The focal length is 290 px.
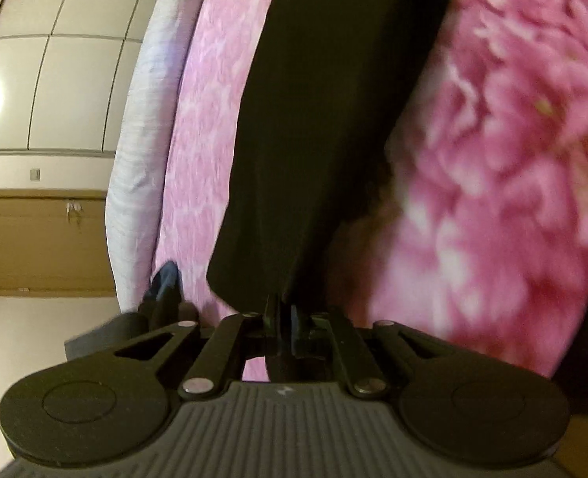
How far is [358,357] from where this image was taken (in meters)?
0.075

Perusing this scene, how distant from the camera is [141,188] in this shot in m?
0.739

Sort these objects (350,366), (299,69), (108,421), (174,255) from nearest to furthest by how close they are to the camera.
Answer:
(108,421), (350,366), (299,69), (174,255)

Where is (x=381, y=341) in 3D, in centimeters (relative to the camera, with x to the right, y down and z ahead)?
(2.8, 3.2, 8.6)

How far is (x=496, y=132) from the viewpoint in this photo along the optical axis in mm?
100

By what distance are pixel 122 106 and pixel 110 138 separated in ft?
0.857

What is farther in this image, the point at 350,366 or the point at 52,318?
the point at 52,318

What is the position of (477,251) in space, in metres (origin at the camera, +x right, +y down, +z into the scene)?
(0.079, 0.005, 0.109)

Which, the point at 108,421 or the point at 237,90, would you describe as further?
the point at 237,90

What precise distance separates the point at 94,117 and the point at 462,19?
2.323 metres

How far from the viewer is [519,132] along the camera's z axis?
0.090m

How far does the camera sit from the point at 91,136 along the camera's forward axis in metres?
1.676

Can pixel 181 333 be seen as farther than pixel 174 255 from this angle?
No

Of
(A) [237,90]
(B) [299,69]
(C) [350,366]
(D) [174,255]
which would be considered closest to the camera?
(C) [350,366]

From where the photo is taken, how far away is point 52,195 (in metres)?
1.558

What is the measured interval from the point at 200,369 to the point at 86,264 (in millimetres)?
2317

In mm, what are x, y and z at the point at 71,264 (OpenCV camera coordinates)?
(-1653, 183, 1724)

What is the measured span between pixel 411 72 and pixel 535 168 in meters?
0.082

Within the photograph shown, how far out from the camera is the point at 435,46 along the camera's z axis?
118mm

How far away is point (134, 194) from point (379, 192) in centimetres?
78.5

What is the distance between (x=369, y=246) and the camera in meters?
0.162

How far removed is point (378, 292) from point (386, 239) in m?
0.029

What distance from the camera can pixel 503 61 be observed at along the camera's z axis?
9.0cm
